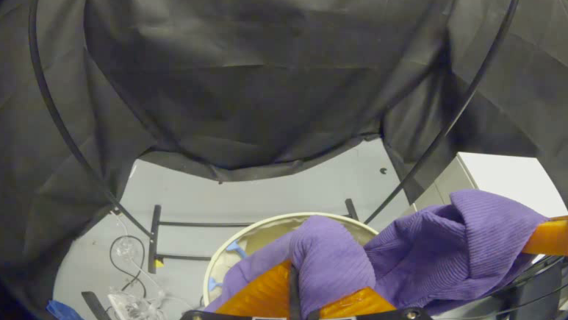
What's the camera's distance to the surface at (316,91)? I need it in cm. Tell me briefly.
About 98.3cm.
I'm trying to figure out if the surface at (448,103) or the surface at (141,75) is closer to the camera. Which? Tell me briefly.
That would be the surface at (141,75).
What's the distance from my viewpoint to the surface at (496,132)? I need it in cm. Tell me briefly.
Looks like 74.9cm.
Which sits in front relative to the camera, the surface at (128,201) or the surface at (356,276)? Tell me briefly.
The surface at (356,276), I think.
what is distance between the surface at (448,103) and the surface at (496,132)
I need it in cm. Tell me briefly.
Best guess: 32.6cm.
